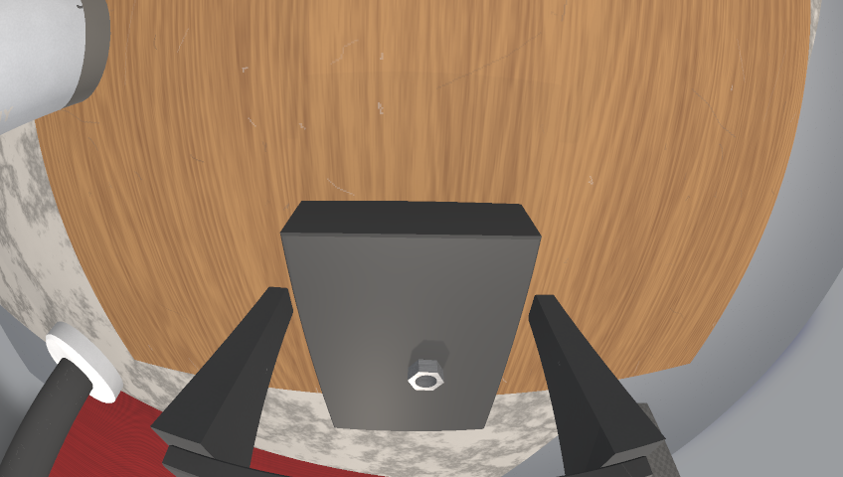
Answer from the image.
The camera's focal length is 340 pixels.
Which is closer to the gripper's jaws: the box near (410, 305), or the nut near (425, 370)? box
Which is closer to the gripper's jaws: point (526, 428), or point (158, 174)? point (158, 174)
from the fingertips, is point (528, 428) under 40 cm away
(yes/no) yes
